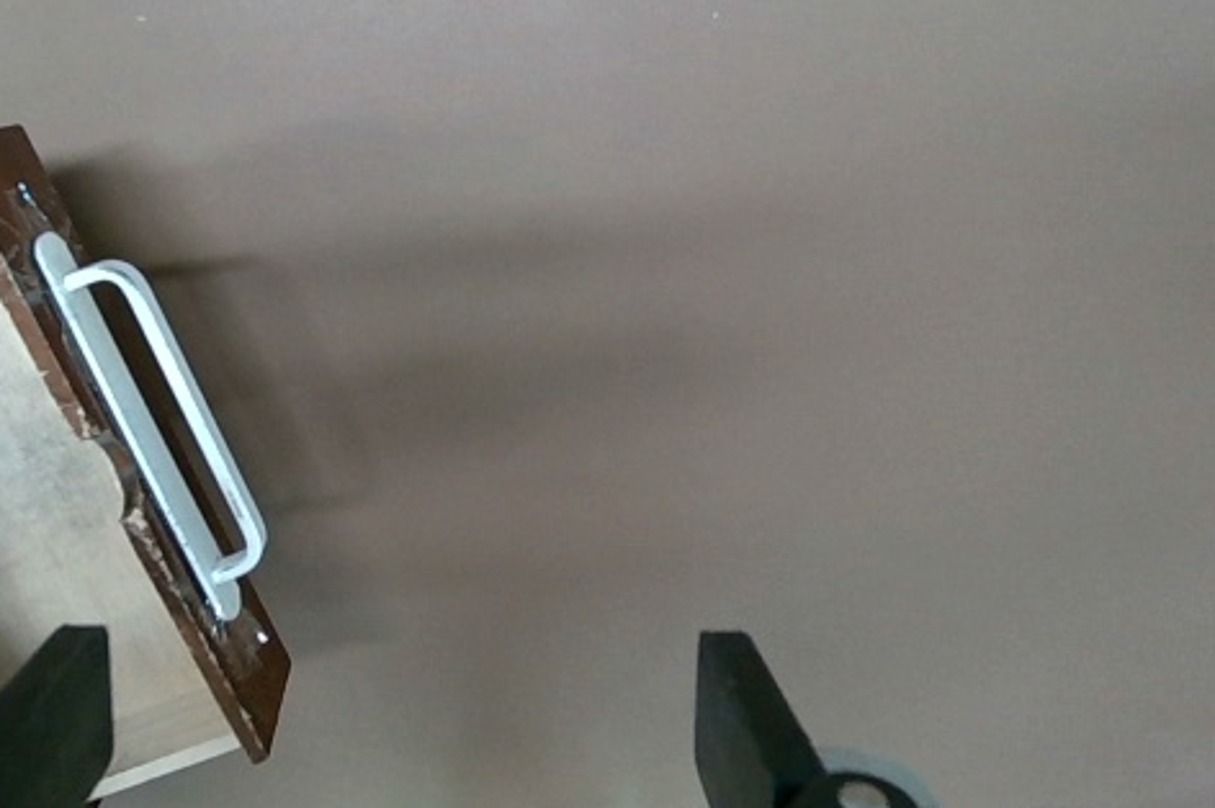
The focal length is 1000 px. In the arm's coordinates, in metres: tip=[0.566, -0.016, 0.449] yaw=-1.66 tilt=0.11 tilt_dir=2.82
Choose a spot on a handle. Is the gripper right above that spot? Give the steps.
Handle: pixel (214, 569)
Where the gripper would land: (465, 160)
Error right in the image ≈ -0.122 m
Error up in the image ≈ -0.180 m
Image right, in the arm's axes = (cos(yaw), sin(yaw)) = (cos(-1.66), sin(-1.66)) = (-0.089, -0.996)
Image up, in the arm's axes = (-sin(yaw), cos(yaw)) = (0.996, -0.089)
Move = error right × image right + error up × image up = -0.122 × (-0.089, -0.996) + (-0.180) × (0.996, -0.089) = (-0.168, 0.138) m
New position = tip + move = (0.566, -0.016) + (-0.168, 0.138) = (0.398, 0.122) m
Length of the move = √((-0.168)² + 0.138²) = 0.217 m
Lined up (within 0.02 m)? 0.217 ≥ 0.02, so no
